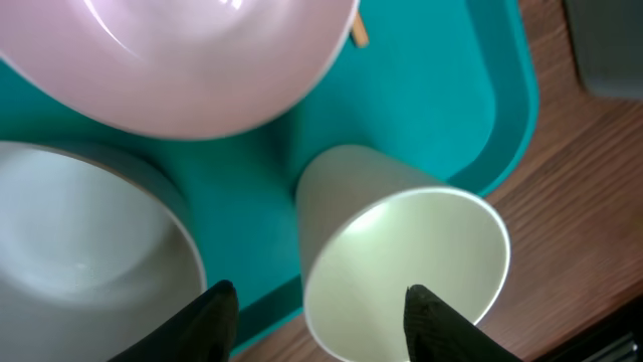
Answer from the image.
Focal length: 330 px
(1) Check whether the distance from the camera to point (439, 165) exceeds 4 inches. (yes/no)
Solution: Yes
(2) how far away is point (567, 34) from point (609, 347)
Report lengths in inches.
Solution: Roughly 11.2 inches in a straight line.
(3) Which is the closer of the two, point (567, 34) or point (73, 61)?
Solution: That's point (73, 61).
